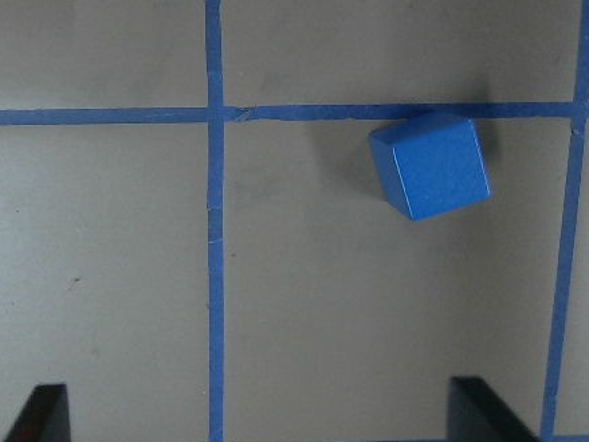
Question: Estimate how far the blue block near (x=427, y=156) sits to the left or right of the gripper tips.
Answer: Right by 11.2 centimetres

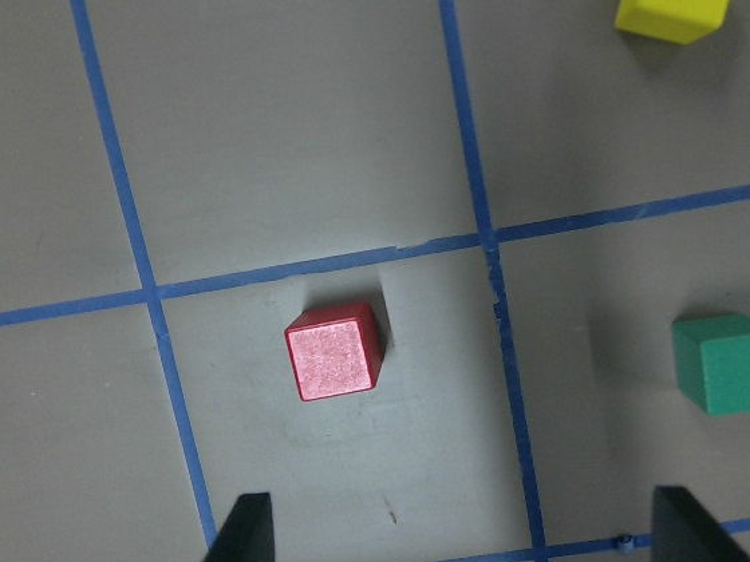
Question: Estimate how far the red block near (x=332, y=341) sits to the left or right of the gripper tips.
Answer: Left by 6.3 centimetres

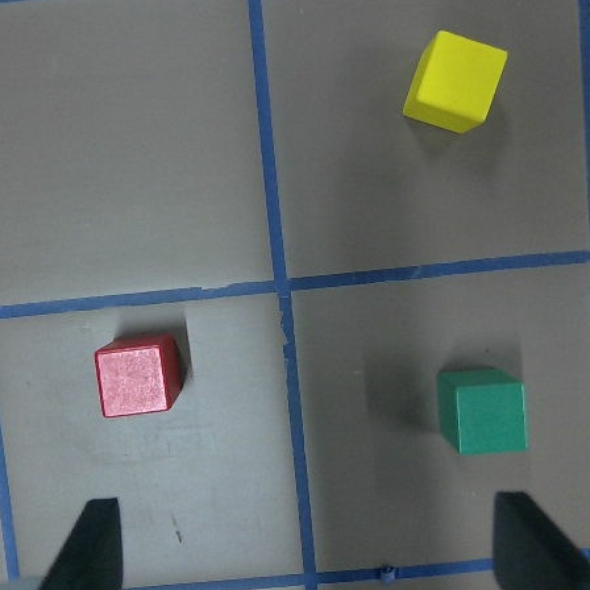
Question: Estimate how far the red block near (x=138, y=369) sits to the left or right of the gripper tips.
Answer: Left by 9.8 centimetres

